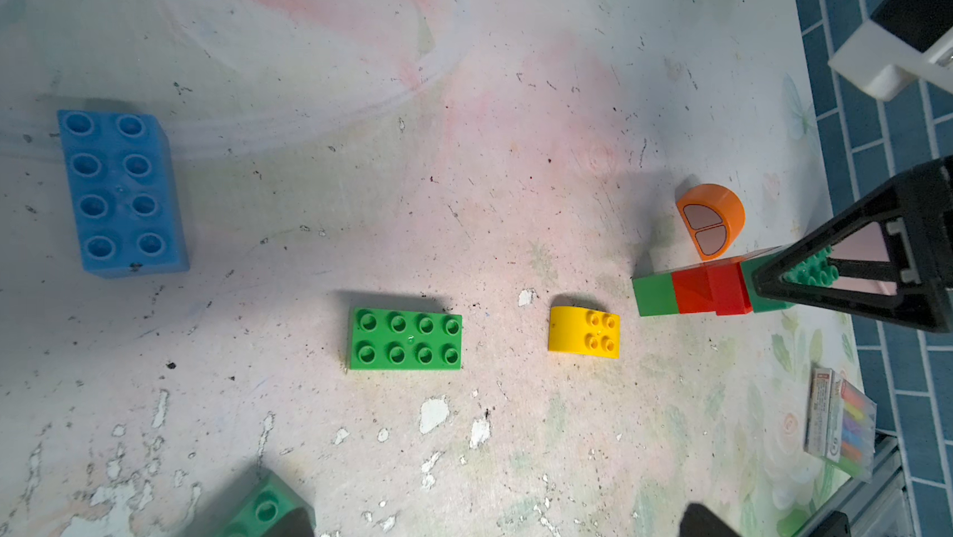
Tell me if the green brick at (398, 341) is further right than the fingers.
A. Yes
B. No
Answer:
B
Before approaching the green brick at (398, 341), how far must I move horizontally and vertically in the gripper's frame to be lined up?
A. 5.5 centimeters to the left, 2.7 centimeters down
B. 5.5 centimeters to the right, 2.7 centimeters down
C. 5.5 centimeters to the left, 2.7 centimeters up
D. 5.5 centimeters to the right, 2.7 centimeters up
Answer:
A
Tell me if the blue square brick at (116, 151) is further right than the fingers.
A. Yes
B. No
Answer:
B
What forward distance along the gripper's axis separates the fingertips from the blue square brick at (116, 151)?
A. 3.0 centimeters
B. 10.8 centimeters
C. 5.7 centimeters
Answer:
B
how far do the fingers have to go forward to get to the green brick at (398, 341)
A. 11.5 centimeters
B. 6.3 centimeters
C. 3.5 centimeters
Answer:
A
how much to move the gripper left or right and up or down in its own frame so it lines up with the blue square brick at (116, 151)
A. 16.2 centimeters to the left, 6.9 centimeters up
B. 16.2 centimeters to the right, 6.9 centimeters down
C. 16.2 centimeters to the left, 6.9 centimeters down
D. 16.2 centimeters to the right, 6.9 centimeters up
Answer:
A
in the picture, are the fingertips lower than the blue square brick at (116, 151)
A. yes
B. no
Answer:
A
